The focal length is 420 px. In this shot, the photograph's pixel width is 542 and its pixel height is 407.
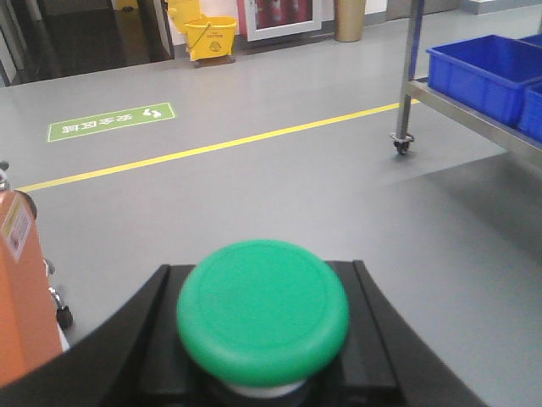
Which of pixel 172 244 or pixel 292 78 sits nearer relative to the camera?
pixel 172 244

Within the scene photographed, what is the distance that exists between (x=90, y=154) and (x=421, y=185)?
1.723 metres

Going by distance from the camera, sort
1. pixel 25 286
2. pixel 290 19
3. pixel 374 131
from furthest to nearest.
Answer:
pixel 290 19 > pixel 374 131 > pixel 25 286

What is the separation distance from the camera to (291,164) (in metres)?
2.090

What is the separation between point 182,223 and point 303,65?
1975mm

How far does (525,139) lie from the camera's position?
1366 millimetres

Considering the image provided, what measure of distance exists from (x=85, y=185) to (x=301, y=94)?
1.481m

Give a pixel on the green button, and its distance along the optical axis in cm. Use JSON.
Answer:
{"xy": [262, 310], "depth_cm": 8.8}

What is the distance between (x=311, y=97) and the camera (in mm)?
2745

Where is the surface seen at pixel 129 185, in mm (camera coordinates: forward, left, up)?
(2030, 627, -1)

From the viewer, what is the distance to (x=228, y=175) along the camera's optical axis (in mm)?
2042

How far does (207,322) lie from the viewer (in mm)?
86

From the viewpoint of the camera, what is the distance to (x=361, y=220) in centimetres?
169.1

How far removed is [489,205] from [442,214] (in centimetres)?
20.5

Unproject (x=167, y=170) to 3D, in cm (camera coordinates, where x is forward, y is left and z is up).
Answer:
(212.8, 47.0, 7.6)

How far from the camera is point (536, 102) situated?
132.2 cm

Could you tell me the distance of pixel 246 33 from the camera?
11.620 ft

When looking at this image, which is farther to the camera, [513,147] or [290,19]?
[290,19]
